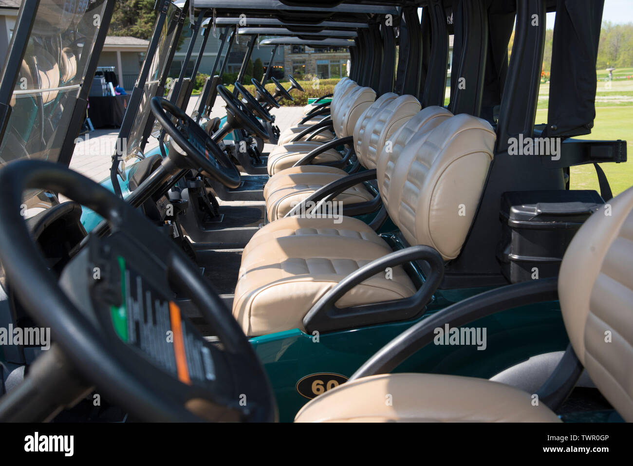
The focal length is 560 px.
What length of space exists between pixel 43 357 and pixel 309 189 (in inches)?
98.3

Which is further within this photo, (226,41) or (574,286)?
(226,41)

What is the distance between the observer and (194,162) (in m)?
2.29

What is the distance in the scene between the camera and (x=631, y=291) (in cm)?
106

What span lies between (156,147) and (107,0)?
74.8 inches

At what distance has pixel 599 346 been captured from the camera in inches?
44.9

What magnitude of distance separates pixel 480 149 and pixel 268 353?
910 mm

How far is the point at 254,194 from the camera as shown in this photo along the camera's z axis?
5.39 m

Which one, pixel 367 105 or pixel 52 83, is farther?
pixel 367 105

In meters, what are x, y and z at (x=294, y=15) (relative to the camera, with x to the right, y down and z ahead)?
(-0.15, -1.48, 3.78)

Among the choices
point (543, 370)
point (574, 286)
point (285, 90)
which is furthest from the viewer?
point (285, 90)

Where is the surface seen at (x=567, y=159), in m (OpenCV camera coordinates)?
(0.82, -0.24, 1.82)

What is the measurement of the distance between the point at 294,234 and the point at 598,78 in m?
1.20

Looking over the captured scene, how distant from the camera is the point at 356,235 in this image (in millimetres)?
2279

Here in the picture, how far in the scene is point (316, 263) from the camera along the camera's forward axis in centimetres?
191

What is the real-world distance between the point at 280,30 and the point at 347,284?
15.7 feet

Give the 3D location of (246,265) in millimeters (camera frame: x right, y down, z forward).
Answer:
(-253, 115, 1996)

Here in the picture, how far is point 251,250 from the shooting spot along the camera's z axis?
215 centimetres

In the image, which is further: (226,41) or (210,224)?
(226,41)

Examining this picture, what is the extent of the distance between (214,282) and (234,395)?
2.73m

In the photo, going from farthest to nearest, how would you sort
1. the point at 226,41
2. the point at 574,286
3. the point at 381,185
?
the point at 226,41 → the point at 381,185 → the point at 574,286

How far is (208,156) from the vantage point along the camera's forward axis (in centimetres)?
245

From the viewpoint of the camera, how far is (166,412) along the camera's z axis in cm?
58
